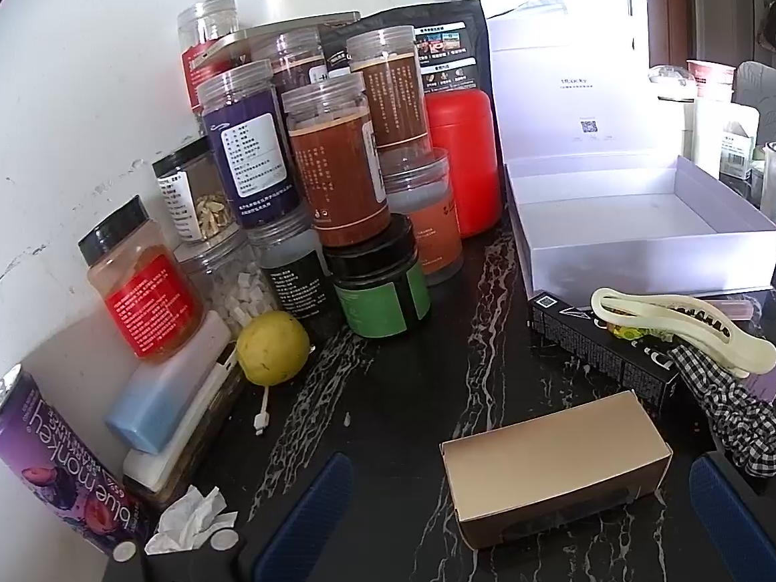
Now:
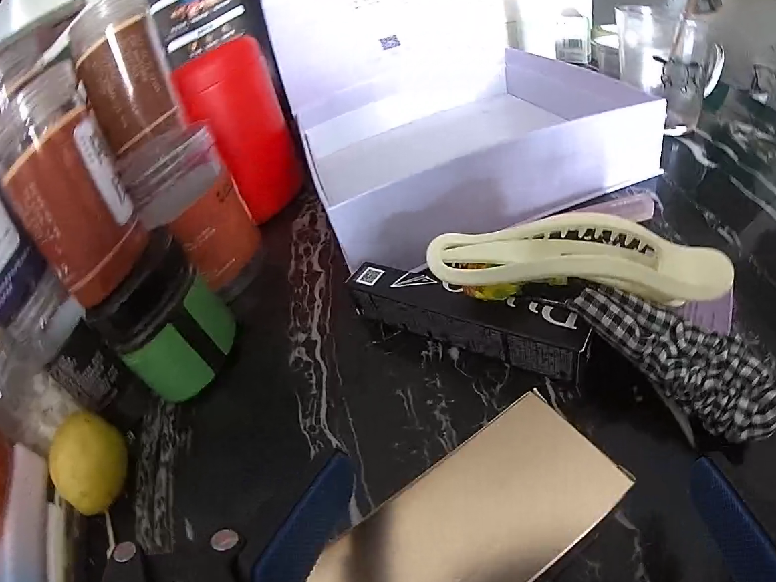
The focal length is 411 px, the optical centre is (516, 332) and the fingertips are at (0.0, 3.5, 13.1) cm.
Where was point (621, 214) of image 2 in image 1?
[724, 309]
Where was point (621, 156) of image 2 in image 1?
[740, 268]
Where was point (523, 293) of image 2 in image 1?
[643, 341]
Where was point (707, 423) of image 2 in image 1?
[734, 455]
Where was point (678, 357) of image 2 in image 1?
[725, 403]
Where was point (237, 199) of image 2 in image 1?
[455, 215]
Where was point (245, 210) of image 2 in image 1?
[457, 225]
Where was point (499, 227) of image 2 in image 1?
[641, 294]
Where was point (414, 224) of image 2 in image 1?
[582, 278]
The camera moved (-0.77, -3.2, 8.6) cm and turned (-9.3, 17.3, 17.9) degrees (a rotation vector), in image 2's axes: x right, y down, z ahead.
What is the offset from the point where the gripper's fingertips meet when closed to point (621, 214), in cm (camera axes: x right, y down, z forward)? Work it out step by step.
In image 1: (724, 309)
Lens distortion: too large to triangulate
Depth by eye ≈ 22.6 cm
Right of the camera ≈ 6.1 cm
Down from the camera ≈ -6.9 cm
Offset = (right, down, depth) - fingertips = (6.1, -6.9, 22.6) - (0.0, 3.5, 13.1) = (6.1, -10.4, 9.5) cm
Between the fingers? no
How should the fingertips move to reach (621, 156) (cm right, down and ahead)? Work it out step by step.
In image 1: (740, 268)
Lens distortion: too large to triangulate
Depth by eye ≈ 24.3 cm
Right of the camera ≈ 6.8 cm
Down from the camera ≈ -11.4 cm
Offset = (right, down, depth) - fingertips = (6.8, -11.4, 24.3) - (0.0, 3.5, 13.1) = (6.8, -14.9, 11.2) cm
Between the fingers? no
